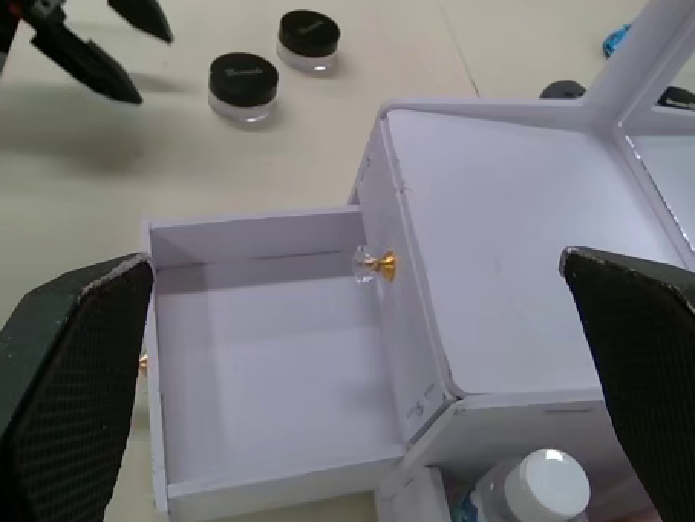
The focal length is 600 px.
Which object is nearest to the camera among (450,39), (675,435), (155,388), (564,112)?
(675,435)

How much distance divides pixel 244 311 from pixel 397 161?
0.424 ft

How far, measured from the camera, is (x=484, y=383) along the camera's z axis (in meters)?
0.22

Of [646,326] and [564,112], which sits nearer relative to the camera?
[646,326]

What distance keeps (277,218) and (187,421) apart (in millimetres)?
115

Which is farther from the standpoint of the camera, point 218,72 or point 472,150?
point 218,72

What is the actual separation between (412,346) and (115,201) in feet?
0.74

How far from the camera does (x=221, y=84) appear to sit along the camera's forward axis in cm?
42.9

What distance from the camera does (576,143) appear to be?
0.32 meters

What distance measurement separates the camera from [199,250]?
0.33 m

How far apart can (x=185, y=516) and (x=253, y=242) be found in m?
0.14

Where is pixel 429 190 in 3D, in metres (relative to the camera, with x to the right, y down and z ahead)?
(0.037, -0.032, 0.274)

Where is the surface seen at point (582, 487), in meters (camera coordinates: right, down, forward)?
(0.079, 0.076, 0.214)

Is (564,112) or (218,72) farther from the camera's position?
(218,72)

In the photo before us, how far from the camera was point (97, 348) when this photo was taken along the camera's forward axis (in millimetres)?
74

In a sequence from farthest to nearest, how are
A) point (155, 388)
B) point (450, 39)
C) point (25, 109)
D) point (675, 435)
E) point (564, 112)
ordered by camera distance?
point (450, 39)
point (25, 109)
point (564, 112)
point (155, 388)
point (675, 435)

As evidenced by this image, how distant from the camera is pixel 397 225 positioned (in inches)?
10.85

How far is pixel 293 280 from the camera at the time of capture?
35.9cm

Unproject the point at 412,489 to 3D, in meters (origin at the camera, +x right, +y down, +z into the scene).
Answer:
(0.028, 0.098, 0.270)

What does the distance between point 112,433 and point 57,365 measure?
21 millimetres

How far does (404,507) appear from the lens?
10.92 inches

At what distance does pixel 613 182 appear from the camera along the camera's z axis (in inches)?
12.12

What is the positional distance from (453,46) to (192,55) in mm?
254
